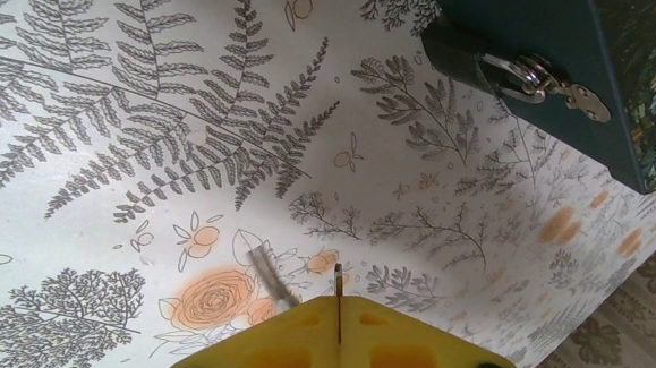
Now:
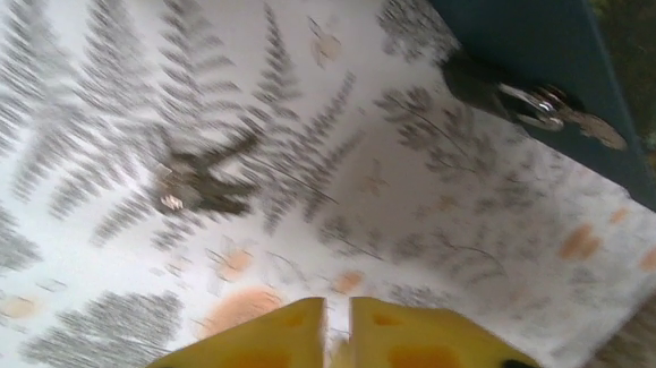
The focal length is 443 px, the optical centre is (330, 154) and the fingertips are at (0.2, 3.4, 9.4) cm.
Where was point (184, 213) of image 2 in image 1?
[145, 183]
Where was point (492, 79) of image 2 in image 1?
[475, 49]
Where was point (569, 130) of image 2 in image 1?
[553, 103]
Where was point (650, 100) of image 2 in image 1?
[640, 69]
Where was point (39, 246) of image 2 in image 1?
out of view
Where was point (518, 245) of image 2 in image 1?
[498, 227]
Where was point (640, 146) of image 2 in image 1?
[625, 119]
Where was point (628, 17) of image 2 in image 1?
out of view
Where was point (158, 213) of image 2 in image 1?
[115, 183]
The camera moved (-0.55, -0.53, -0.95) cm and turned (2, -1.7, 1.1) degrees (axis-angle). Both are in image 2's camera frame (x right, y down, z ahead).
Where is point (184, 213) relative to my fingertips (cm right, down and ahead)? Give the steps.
Match in image 1: (145, 183)
Lens distortion: small
Without the rotation = (145, 183) rotated by (-2, 1.7, -1.1) degrees = (160, 202)
Shift in x = 160 - 184 = -24 px
Pixels from centre = 160 - 330 = -170 px
Depth = (focal length * move right - pixels from centre * move ahead) / shift = (443 * (-0.55) - (-170) * (-0.95)) / (-24) = (-243.65 - 161.5) / (-24) = -405.15 / (-24) = 16.9 cm
Right of the camera = (x - centre x) * depth / focal length = (184 - 330) * 16.9 / 443 = -5.6 cm
Down from the camera = (y - centre y) * depth / focal length = (213 - 154) * 16.9 / 443 = 2.3 cm
Offset = (right, down, depth) - fingertips = (-5.6, 2.3, 16.9) - (0.2, 3.4, 9.4) = (-5.8, -1.1, 7.5) cm
Between the fingers? no
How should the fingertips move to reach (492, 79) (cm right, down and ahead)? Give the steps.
Match in image 1: (475, 49)
Lens distortion: small
Without the rotation = (475, 49) rotated by (-2, 1.7, -1.1) degrees = (487, 61)
Shift in y = 61 - 79 = -18 px
Pixels from centre = 61 - 154 = -93 px
Depth = (focal length * move down - pixels from centre * move ahead) / shift = (443 * (-0.53) - (-93) * (-0.95)) / (-18) = (-234.79 - 88.35) / (-18) = -323.14 / (-18) = 18.0 cm
Right of the camera = (x - centre x) * depth / focal length = (492 - 330) * 18.0 / 443 = 6.6 cm
Down from the camera = (y - centre y) * depth / focal length = (79 - 154) * 18.0 / 443 = -3.0 cm
Offset = (right, down, depth) - fingertips = (6.6, -3.0, 18.0) - (0.2, 3.4, 9.4) = (6.4, -6.4, 8.6) cm
Between the fingers? no
